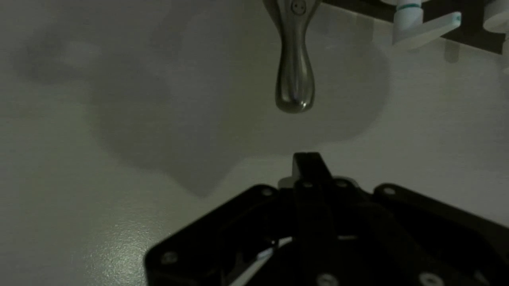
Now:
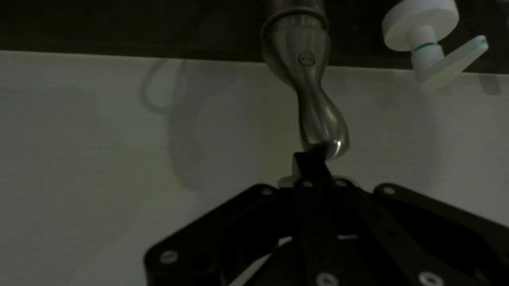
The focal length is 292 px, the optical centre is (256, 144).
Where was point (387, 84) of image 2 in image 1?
[365, 33]
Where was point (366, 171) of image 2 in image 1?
[325, 112]
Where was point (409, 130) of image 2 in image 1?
[372, 81]
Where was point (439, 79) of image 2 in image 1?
[411, 43]
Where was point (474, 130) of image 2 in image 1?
[425, 91]
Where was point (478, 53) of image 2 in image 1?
[450, 28]
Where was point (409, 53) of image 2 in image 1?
[394, 8]
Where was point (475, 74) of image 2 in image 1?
[443, 39]
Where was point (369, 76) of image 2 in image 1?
[351, 20]
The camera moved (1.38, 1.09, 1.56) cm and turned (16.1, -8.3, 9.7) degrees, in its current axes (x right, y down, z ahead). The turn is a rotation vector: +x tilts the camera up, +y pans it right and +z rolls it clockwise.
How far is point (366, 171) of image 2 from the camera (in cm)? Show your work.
Same point in image 1: (325, 112)
Lens distortion: small
Corrected for the turn = (325, 112) rotated by (-16.1, 8.3, -9.7) degrees = (372, 179)
Disparity in y = 179 - 171 = 8 px, too small to triangulate
Depth by eye ≈ 33.0 cm
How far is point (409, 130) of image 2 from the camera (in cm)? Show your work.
Same point in image 1: (372, 81)
Lens distortion: small
Corrected for the turn = (372, 81) rotated by (-16.1, 8.3, -9.7) degrees = (414, 139)
Disparity in y = 139 - 130 = 9 px, too small to triangulate
Depth by eye ≈ 34.3 cm
